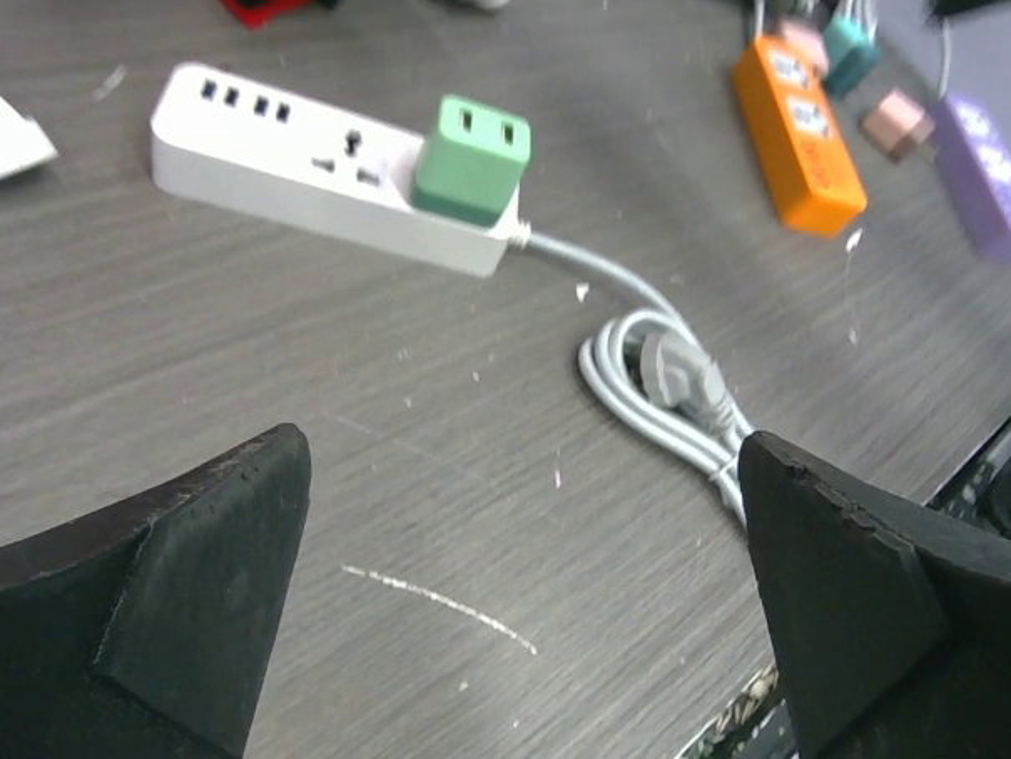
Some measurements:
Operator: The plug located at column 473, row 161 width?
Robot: About 41 millimetres.
